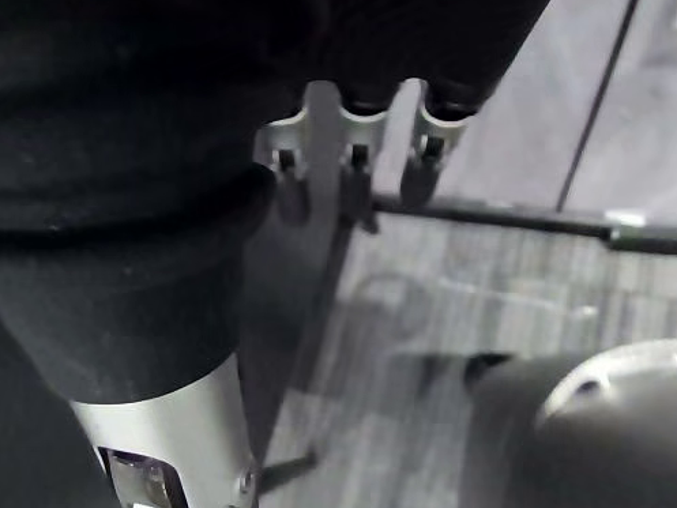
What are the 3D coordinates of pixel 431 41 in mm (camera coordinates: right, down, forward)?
(16, -35, 70)

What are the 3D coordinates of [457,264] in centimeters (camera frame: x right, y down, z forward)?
(18.2, 1.6, 61.3)

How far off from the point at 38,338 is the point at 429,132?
0.330 feet

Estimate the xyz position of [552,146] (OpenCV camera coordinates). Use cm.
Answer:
(22.3, -11.1, 42.2)

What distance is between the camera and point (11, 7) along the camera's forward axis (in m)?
0.038

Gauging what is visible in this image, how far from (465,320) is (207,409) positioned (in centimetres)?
55.4

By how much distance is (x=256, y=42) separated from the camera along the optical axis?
5.3 centimetres

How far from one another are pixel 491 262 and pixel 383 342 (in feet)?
0.659

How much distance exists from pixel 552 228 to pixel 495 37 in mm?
578

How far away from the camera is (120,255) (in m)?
0.051

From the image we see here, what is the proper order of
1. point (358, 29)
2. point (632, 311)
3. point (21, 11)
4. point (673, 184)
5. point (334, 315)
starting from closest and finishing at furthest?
point (21, 11)
point (358, 29)
point (673, 184)
point (632, 311)
point (334, 315)

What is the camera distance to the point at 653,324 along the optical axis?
0.499m

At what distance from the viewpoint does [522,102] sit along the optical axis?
0.381m

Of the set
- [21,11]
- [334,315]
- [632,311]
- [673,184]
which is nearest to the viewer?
[21,11]

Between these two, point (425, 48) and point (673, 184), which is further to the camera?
point (673, 184)

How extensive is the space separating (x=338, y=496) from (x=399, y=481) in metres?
0.090

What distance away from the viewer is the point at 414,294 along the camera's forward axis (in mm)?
619

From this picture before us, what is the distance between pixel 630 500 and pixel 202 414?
4.61 inches

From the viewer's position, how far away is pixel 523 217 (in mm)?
572

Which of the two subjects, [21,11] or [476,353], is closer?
[21,11]

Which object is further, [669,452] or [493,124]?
[493,124]

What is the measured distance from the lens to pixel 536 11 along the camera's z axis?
0.067m

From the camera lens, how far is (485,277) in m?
0.593
